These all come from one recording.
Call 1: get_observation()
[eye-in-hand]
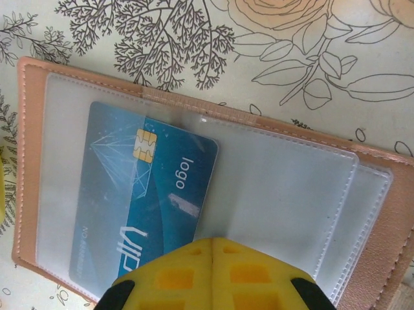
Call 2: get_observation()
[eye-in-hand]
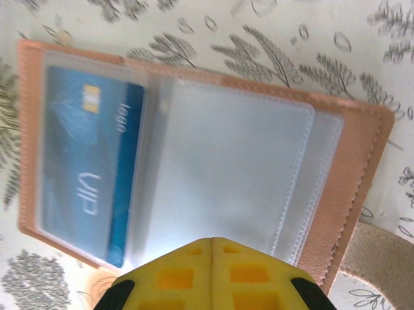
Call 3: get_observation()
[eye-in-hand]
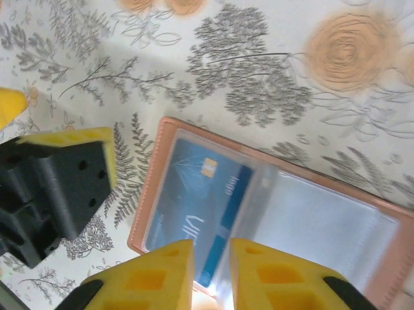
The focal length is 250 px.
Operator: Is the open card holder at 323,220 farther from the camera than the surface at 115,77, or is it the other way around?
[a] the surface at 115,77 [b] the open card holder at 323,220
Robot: [a]
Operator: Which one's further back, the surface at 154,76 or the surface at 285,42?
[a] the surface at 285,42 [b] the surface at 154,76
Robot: [b]
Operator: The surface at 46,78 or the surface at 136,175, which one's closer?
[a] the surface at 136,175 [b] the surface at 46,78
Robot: [a]
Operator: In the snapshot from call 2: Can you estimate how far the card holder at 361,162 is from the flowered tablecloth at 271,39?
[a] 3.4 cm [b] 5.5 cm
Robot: [b]
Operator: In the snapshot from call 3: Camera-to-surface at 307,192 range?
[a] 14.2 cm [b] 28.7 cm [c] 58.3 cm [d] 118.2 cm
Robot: [a]
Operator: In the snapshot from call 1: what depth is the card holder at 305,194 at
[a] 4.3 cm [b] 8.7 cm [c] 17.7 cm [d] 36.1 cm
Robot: [b]
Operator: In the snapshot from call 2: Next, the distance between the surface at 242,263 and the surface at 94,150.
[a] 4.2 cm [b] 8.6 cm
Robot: [b]
